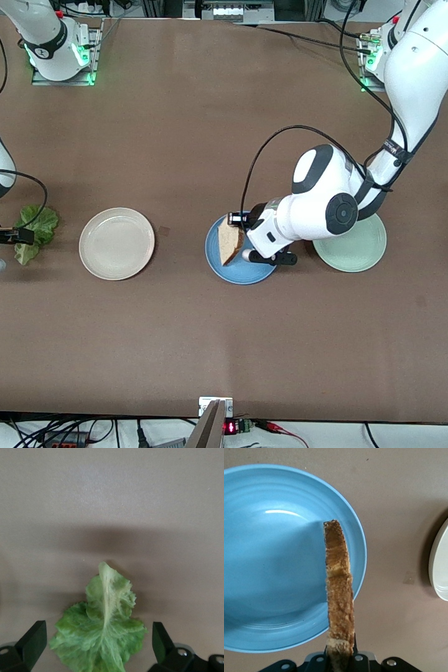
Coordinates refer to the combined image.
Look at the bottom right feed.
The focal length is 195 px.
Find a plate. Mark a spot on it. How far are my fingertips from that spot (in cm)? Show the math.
Where the fingertips would meet: pixel (343, 644), depth ~ 16.4 cm
Plate: pixel (254, 563), depth ~ 20.4 cm
Ahead = object depth - fingertip depth = 20.4 - 16.4 = 4.0 cm
Right of the fingertips ~ -9.7 cm
Down from the fingertips ~ -7.0 cm
Distance = sqrt(ahead**2 + right**2 + down**2) = sqrt(4.0**2 + (-9.7)**2 + (-7.0)**2) = 12.6 cm
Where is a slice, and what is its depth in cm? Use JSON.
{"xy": [339, 593], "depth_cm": 11.1}
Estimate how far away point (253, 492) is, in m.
0.18
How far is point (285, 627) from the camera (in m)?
0.24
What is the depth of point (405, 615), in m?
0.38
